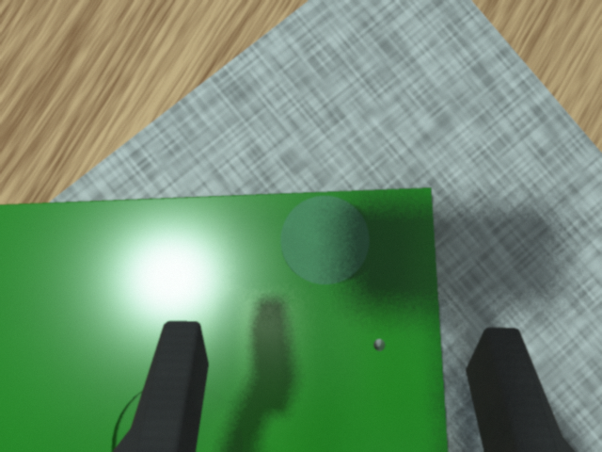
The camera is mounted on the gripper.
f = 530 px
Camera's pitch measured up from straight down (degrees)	5
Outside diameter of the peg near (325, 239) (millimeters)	31
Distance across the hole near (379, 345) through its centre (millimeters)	5
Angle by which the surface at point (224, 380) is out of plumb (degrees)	90
